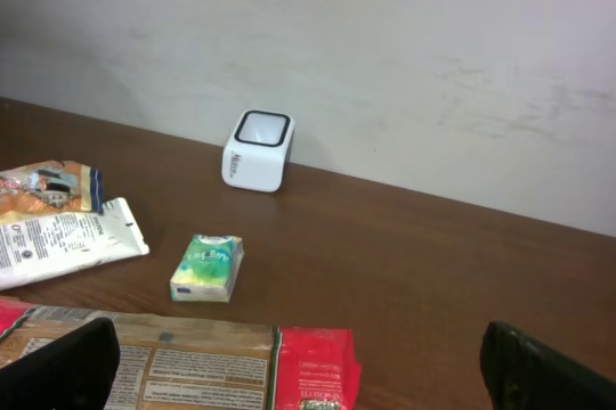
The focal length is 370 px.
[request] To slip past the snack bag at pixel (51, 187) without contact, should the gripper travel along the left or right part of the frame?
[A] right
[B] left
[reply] [A]
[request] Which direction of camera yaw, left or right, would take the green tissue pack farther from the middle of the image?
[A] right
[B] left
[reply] [A]
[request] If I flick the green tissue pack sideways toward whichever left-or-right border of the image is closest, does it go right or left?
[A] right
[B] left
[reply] [B]
